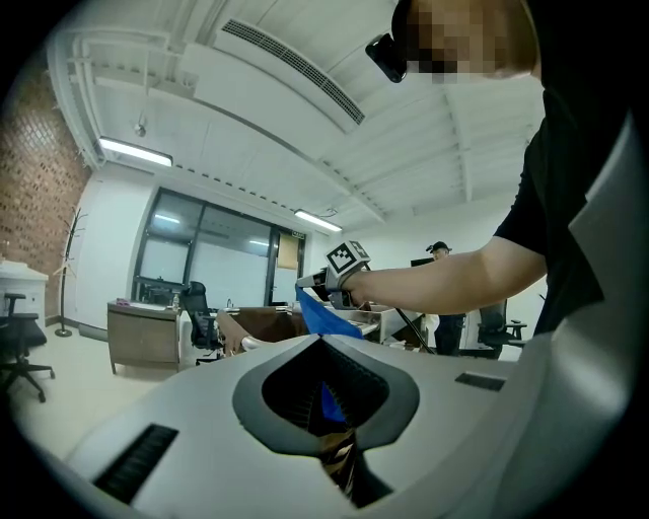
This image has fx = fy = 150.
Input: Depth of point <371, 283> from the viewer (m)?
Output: ~0.310 meters.
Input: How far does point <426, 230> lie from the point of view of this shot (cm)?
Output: ~284.5 centimeters.
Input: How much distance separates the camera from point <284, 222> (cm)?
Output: ~381.6 centimeters.
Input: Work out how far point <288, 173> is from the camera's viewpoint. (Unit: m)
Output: ~2.395 meters.
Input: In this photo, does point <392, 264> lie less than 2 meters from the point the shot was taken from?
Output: No.
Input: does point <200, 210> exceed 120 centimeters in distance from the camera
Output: Yes.
